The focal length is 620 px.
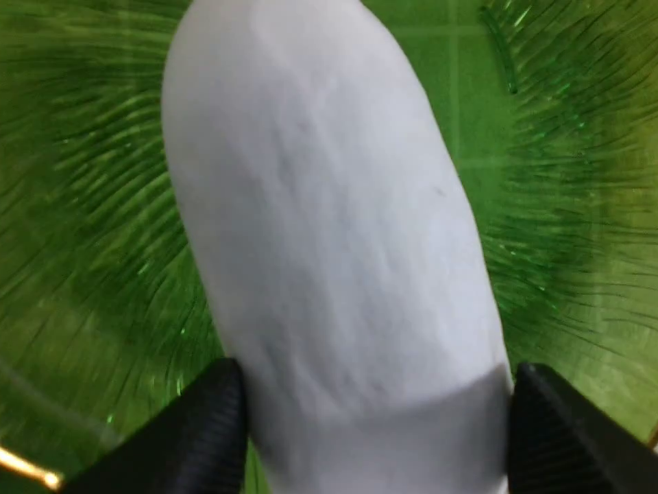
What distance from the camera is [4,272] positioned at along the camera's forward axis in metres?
0.169

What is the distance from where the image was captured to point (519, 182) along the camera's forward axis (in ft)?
0.628

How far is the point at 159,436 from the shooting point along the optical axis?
88 mm

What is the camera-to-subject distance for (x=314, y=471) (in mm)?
103

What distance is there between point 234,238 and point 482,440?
0.175 feet

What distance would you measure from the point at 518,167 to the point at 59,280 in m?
0.138

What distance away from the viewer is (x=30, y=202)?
0.563 ft

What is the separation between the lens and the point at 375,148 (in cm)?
9.3

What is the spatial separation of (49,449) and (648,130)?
0.189 m

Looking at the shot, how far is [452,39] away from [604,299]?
3.61 inches

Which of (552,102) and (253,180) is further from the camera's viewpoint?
(552,102)

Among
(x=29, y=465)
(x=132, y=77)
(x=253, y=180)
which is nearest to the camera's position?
(x=253, y=180)

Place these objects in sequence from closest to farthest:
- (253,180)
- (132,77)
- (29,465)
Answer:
(253,180) → (29,465) → (132,77)

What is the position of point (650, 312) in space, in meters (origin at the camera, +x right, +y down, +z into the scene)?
(0.096, 0.020, 0.180)

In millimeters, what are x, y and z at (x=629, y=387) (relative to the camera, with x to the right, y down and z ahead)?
(87, 41, 176)

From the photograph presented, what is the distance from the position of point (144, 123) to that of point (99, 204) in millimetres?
26

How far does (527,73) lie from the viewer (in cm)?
18.8

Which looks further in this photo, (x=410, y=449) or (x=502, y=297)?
(x=502, y=297)

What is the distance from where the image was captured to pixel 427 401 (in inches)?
3.89

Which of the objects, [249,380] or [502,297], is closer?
[249,380]

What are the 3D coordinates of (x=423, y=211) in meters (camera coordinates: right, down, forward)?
(0.015, -0.005, 0.095)

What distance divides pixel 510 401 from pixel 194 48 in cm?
8.0

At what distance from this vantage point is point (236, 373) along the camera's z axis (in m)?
0.108
